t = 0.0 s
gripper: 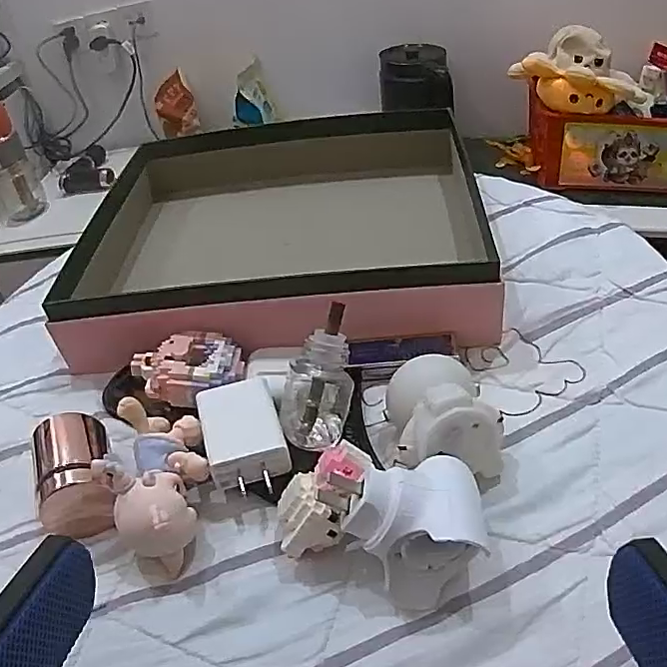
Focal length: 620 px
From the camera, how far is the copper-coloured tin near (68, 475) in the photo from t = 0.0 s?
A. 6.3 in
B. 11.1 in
B
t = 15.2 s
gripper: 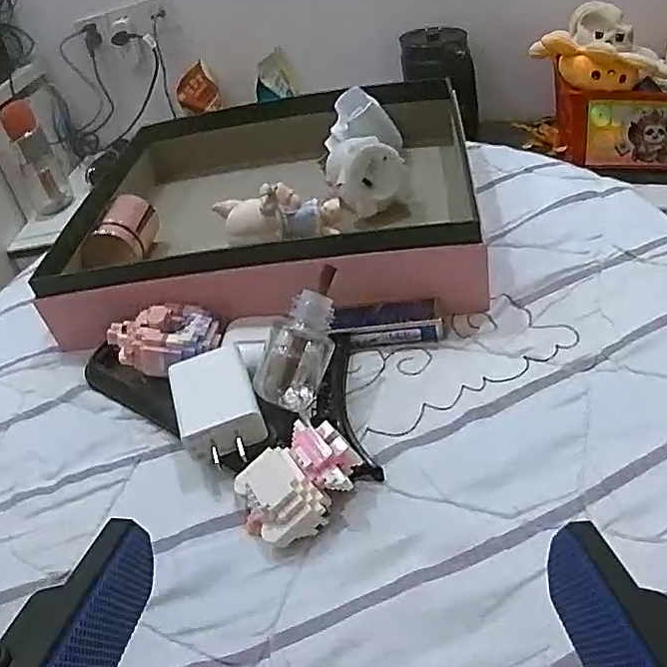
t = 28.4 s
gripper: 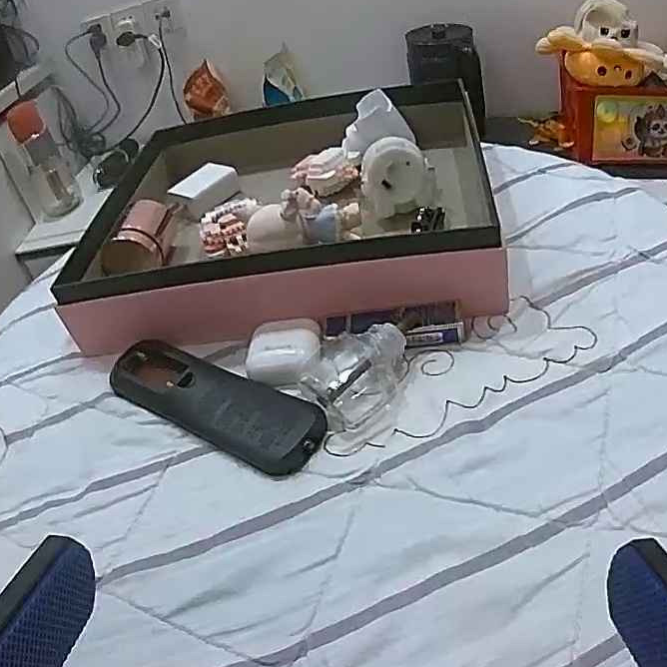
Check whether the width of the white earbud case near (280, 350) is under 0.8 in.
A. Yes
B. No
B
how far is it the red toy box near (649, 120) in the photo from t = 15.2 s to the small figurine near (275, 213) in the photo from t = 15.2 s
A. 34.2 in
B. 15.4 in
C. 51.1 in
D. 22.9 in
A
